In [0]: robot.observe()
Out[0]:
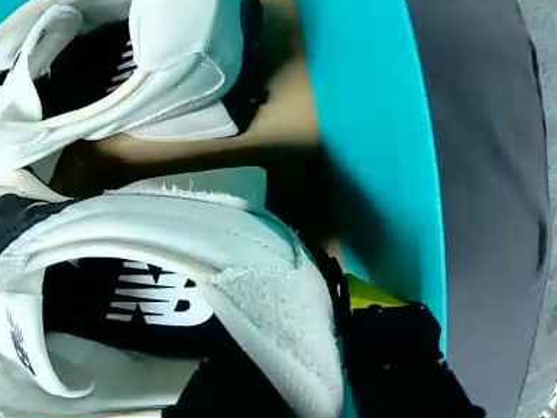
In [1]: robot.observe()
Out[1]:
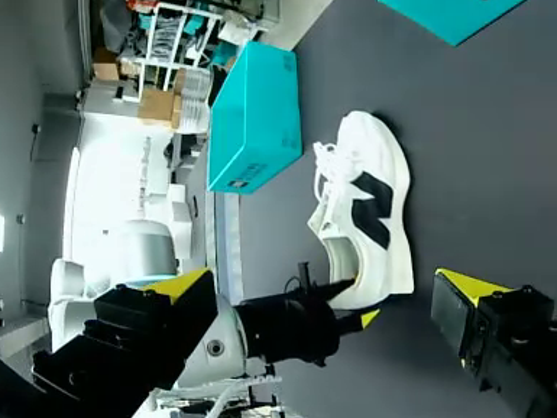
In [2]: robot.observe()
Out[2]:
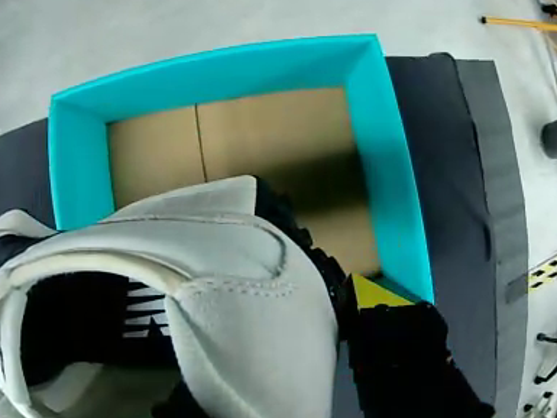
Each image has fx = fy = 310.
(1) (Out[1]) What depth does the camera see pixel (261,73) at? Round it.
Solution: 0.67m
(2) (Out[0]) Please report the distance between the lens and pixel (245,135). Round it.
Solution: 0.19m
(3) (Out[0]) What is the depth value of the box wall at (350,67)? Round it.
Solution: 0.10m
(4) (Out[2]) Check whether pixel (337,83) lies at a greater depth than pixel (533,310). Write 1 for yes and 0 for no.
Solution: 0
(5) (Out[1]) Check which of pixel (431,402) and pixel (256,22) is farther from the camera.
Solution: pixel (256,22)
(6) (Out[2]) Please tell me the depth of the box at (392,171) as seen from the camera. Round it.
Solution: 0.31m
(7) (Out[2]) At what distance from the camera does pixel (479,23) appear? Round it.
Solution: 1.18m
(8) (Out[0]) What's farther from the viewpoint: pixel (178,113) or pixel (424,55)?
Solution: pixel (424,55)
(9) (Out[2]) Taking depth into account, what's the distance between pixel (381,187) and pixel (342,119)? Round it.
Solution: 0.12m
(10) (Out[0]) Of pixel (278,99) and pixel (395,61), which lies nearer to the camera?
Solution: pixel (395,61)
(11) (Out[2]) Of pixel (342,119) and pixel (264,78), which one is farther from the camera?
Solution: pixel (342,119)
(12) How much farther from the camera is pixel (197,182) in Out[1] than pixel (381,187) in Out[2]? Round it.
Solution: 1.68m
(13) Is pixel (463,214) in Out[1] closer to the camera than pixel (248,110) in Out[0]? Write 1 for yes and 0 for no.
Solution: 0
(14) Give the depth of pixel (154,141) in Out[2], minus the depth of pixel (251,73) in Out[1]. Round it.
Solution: -0.27m
